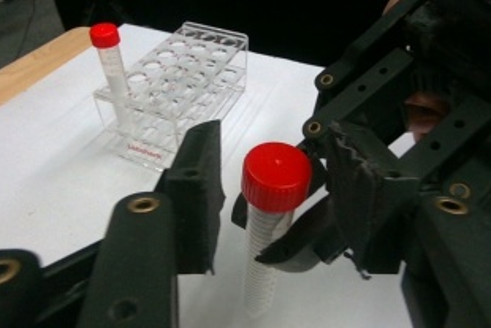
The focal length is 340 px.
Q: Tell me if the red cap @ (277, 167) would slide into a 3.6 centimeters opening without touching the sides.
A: Yes.
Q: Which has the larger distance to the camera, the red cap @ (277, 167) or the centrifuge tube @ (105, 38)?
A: The centrifuge tube.
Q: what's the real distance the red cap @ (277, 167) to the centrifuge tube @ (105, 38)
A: Around 8.2 inches.
